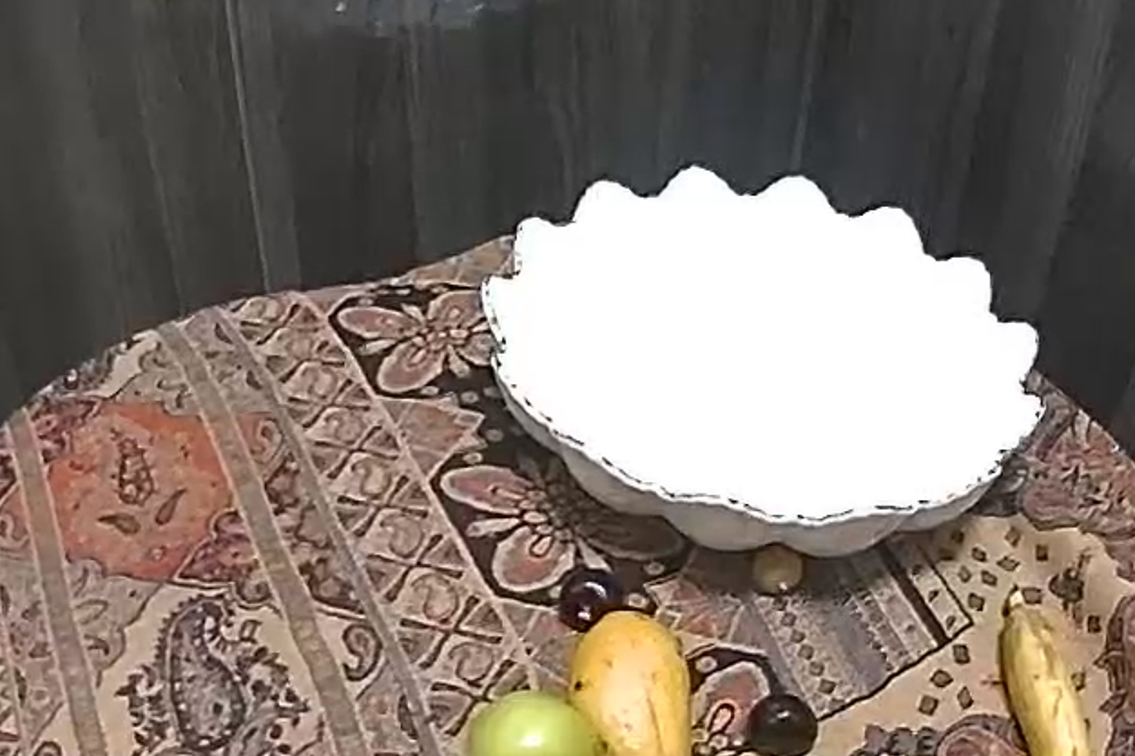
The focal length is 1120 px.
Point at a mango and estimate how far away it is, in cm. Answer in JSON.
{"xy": [633, 698], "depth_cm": 42.0}
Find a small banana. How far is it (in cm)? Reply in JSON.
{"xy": [1047, 722], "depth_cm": 40.8}
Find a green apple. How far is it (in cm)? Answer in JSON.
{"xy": [530, 753], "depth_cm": 39.4}
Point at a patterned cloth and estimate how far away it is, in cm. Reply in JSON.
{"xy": [194, 695], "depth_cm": 45.3}
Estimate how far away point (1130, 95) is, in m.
0.53
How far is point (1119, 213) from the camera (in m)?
0.57
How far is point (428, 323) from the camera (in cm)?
64.1
